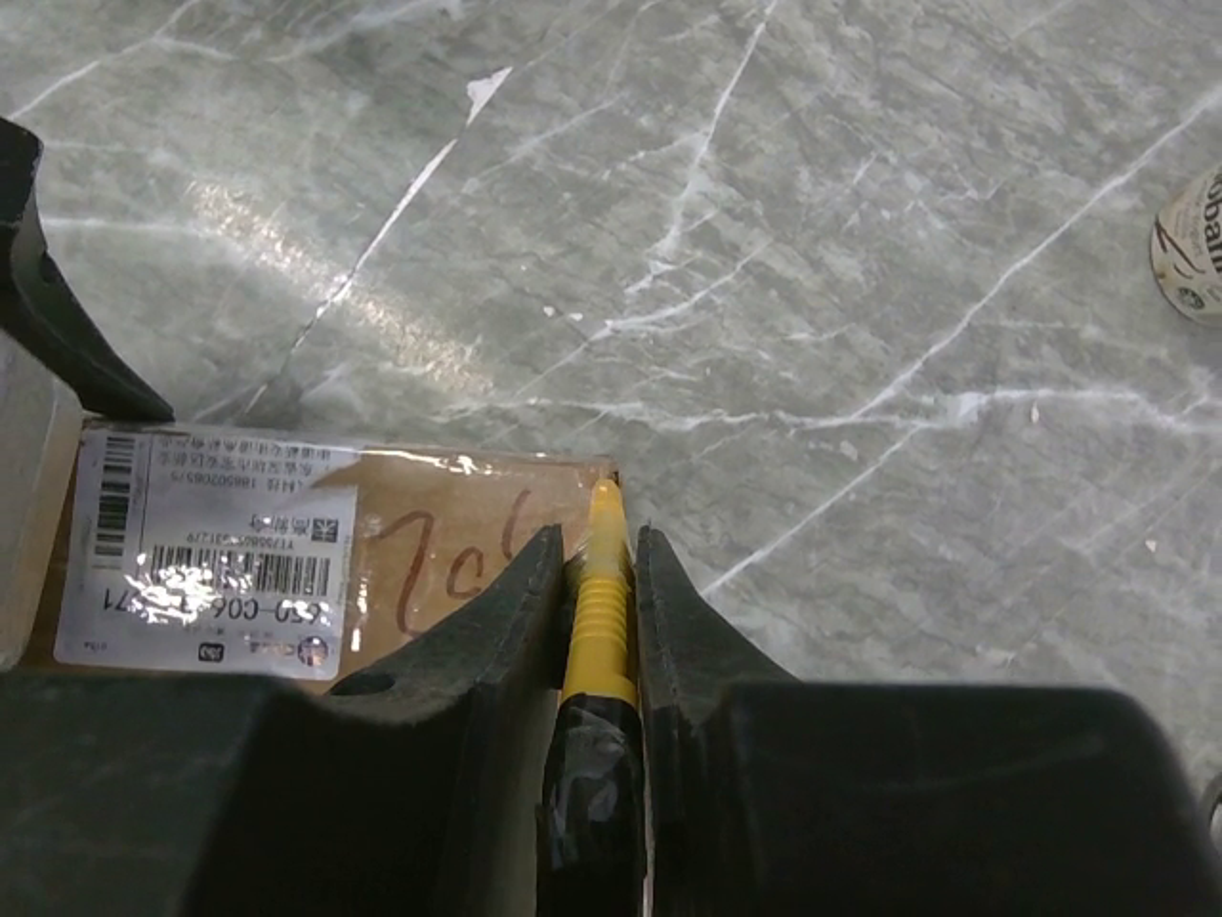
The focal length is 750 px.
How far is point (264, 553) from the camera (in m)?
0.205
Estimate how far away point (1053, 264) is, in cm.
31.9
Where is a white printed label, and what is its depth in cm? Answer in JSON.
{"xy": [210, 553], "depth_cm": 20.3}
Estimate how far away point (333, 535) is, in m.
0.209
